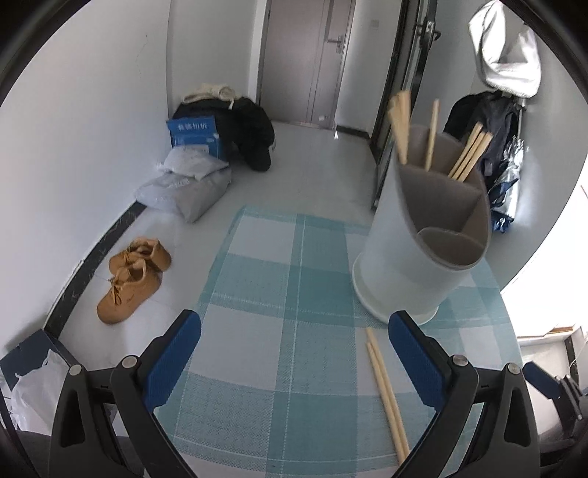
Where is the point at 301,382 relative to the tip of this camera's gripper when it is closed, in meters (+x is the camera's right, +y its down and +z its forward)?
(0.006, 0.076, 0.038)

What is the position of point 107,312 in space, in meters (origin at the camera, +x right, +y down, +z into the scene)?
(-0.581, 0.191, 0.511)

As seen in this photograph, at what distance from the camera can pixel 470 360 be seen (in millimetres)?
185

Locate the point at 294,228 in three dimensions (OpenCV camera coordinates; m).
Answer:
(0.000, -0.031, 0.306)

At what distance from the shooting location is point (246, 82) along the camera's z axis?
70.54 inches

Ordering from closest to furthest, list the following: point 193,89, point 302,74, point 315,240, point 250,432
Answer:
point 250,432
point 315,240
point 193,89
point 302,74

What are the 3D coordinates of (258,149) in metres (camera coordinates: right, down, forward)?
(-0.196, -0.563, 1.162)

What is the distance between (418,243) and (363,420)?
15.2 centimetres

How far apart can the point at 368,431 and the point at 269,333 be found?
12.8 centimetres

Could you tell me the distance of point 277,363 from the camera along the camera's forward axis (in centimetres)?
17.9

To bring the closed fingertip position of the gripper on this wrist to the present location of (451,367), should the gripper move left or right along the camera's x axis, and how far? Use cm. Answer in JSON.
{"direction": "right", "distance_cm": 5.8}

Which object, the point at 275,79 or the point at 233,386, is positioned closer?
the point at 233,386

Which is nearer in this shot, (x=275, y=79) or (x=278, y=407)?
(x=278, y=407)

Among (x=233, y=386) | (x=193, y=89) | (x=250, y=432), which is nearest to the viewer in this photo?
(x=250, y=432)

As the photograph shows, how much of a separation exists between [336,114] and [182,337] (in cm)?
248.8

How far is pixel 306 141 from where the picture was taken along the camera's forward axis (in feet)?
5.873

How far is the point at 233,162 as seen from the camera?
133.5 cm

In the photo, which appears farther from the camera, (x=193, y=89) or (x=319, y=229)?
(x=193, y=89)

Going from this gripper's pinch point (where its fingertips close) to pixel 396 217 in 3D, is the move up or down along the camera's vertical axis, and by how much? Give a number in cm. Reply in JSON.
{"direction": "up", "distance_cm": 6.0}

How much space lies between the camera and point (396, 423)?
0.141 meters

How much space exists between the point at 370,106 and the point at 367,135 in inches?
12.75

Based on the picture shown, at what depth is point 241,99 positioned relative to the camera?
1008 mm

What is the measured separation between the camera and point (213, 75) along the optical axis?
1.185m

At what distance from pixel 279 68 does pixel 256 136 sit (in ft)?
4.522

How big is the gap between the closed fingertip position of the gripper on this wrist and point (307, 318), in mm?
90

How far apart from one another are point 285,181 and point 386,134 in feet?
3.187

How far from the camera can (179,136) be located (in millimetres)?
981
